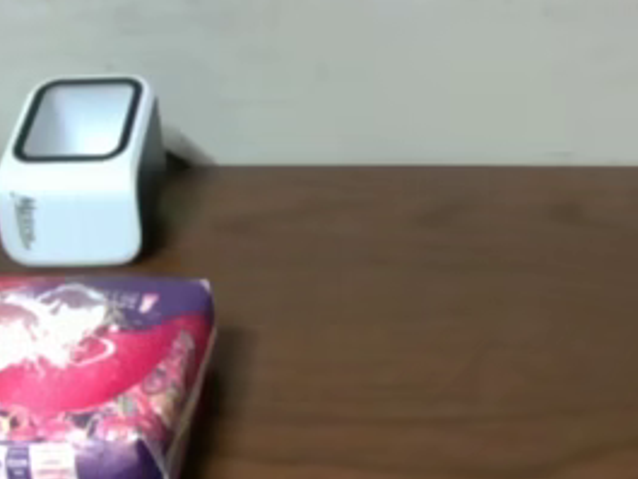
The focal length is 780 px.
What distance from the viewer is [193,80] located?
1.958 ft

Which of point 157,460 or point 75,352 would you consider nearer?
point 157,460

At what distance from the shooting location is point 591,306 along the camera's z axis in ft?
1.367

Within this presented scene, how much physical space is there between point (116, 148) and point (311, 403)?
0.213 meters

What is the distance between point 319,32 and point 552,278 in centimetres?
24.7

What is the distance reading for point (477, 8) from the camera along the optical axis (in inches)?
21.40

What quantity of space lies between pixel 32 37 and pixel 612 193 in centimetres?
43.6

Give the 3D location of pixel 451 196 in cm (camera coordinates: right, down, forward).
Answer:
(9.4, -3.0, 55.0)

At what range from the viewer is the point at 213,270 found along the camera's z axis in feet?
1.571

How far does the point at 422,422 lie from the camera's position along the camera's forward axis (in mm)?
346

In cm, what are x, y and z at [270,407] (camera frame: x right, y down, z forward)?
(-2.2, 7.9, 36.3)

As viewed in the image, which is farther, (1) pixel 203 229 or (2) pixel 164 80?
(2) pixel 164 80

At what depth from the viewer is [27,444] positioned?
0.279 metres

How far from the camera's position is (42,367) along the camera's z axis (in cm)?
30.3

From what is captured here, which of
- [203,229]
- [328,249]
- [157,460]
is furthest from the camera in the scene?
[203,229]

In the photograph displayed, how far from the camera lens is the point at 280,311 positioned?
436mm

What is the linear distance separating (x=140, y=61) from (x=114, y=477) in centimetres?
38.7

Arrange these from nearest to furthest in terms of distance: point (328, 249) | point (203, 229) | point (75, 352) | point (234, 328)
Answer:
point (75, 352)
point (234, 328)
point (328, 249)
point (203, 229)

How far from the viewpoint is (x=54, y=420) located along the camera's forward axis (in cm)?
28.5

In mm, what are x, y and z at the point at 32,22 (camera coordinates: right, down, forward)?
(-207, -157, 593)

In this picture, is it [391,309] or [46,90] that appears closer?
[391,309]

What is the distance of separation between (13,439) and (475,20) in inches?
16.15

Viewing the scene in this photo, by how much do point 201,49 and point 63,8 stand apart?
0.102 metres
